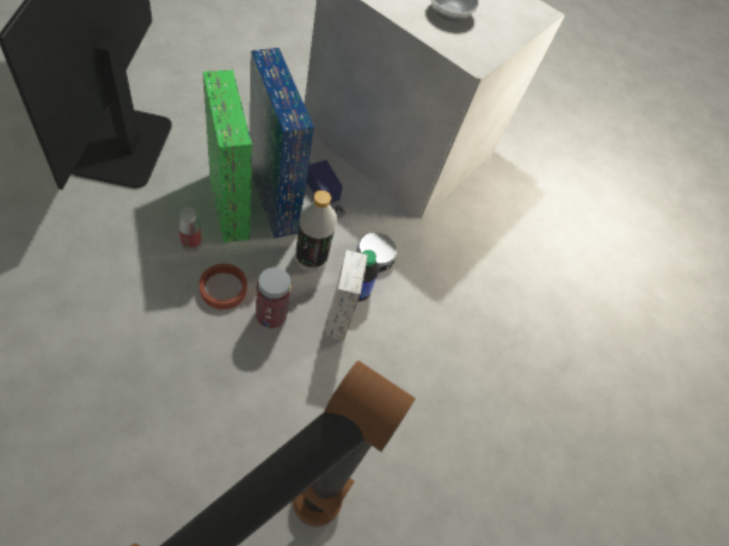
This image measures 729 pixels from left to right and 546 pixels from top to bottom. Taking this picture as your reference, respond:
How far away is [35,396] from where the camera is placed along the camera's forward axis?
3.203ft

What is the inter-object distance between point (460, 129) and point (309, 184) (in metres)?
0.374

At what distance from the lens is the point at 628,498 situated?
1.076 meters

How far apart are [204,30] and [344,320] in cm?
95.8

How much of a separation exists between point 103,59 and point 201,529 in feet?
2.938

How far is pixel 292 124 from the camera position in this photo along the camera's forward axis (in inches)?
39.18

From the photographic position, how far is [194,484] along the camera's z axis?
3.113 ft

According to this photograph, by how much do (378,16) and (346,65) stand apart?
148mm

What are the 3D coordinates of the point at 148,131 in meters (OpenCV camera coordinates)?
(-0.493, -0.323, 1.322)

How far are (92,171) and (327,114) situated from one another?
529mm

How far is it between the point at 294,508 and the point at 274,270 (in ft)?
1.336

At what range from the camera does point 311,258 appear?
117.3 cm

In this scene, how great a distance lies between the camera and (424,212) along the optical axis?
1.329 metres

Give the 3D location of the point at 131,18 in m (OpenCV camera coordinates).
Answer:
(-0.479, -0.522, 1.197)

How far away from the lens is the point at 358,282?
1.002m

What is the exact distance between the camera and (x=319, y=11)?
116.5 cm

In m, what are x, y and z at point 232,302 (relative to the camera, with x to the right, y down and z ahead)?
(-0.255, 0.057, 1.116)

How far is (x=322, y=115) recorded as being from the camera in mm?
1350
